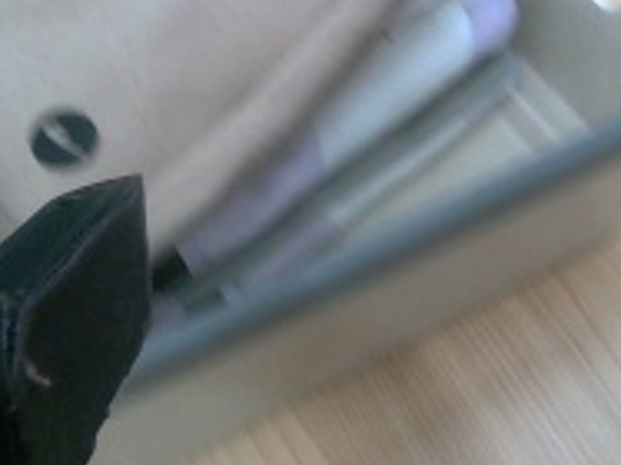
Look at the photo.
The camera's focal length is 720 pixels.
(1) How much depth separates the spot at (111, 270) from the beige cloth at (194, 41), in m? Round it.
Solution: 0.13
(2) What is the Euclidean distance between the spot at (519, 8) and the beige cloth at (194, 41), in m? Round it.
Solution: 0.13
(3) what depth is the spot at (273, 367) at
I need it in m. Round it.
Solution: 0.19
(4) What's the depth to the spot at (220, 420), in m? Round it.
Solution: 0.20
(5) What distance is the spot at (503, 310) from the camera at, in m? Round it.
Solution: 0.24
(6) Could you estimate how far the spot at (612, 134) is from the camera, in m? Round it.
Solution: 0.17
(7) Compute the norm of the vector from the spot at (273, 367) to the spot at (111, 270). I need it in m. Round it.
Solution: 0.11
